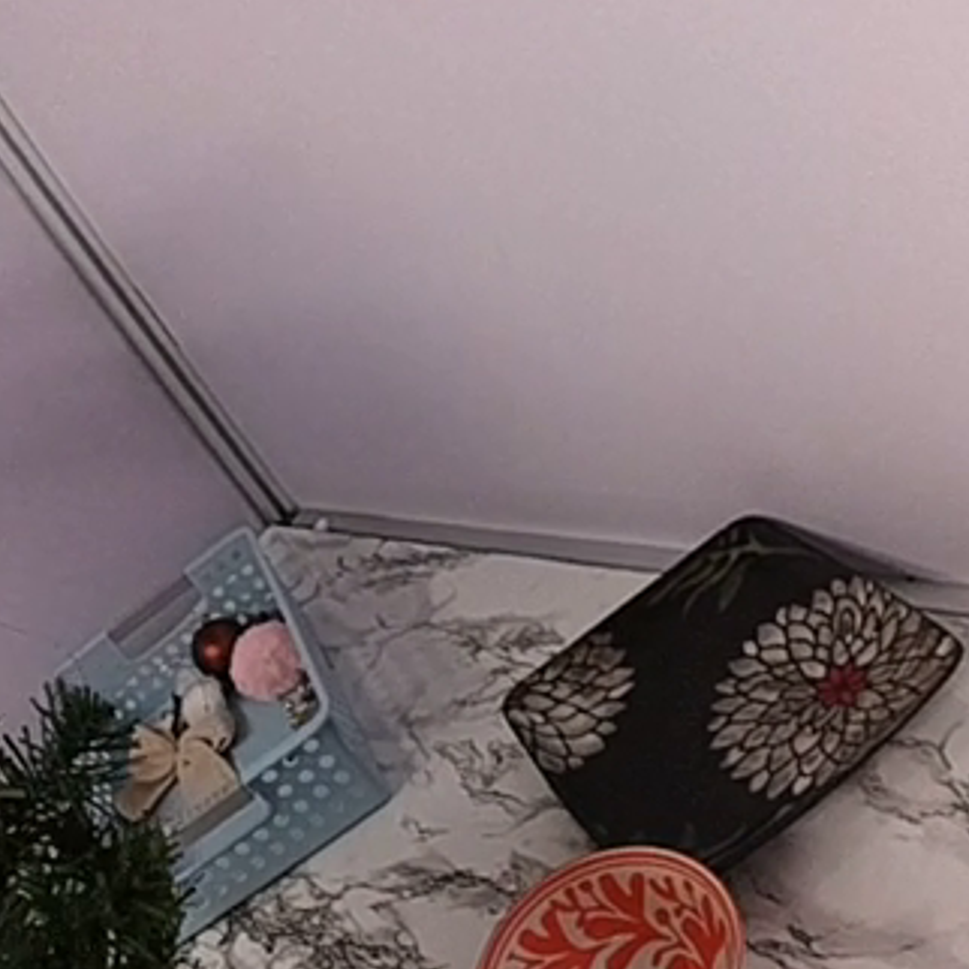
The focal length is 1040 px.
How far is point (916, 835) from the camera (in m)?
0.424
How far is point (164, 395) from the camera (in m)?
0.946
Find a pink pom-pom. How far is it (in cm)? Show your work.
Pixel: (266, 669)
Endpoints: (266, 624), (266, 699)
Apparent size = 699 − 624 = 75 px
Actual size ≈ 5.3 cm
Distance from the camera = focal length × actual size ÷ apparent size = 1040 × 5.3 ÷ 75 = 73.5 cm
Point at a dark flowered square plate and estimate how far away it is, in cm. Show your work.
Pixel: (687, 729)
Endpoints: (575, 814), (877, 584)
Apparent size = √((877 − 575)² + (814 − 584)²) = 380 px
Actual size ≈ 19.5 cm
Distance from the camera = focal length × actual size ÷ apparent size = 1040 × 19.5 ÷ 380 = 53.4 cm
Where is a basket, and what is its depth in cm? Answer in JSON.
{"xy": [314, 783], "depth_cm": 58.4}
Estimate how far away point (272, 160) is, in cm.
62.5
